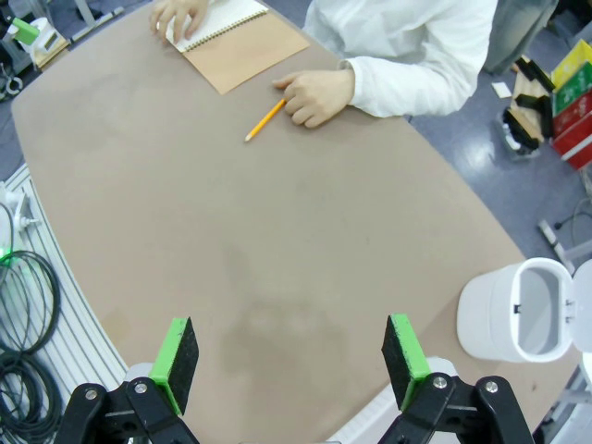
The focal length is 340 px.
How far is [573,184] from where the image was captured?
1632 millimetres

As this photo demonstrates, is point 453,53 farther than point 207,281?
Yes

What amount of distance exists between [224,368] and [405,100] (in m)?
0.50

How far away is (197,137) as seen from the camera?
0.51 metres

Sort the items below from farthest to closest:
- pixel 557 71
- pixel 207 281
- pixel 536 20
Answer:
pixel 557 71 > pixel 536 20 > pixel 207 281

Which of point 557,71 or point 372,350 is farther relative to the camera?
point 557,71

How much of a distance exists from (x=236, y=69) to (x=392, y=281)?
45.0 cm

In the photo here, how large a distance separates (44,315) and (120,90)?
1.567ft

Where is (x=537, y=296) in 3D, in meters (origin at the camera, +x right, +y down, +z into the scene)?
(0.364, 0.100, 0.407)

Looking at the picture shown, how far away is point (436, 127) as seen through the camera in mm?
1642

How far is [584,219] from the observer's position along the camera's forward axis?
1568 millimetres

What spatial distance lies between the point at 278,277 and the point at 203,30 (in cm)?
51.0

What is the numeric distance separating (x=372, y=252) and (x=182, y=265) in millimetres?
273

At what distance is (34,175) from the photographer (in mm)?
479

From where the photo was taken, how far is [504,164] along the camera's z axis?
1.62 metres

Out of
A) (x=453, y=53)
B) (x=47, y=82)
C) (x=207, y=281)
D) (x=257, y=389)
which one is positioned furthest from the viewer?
(x=47, y=82)

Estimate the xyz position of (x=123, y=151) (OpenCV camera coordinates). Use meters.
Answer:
(-0.288, -0.131, 0.500)

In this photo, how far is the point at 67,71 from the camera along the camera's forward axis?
0.55m

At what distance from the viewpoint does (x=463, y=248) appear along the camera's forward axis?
492mm

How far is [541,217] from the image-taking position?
154.8cm

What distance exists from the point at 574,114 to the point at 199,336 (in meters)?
2.31

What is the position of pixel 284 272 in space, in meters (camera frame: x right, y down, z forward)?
(-0.016, 0.059, 0.464)
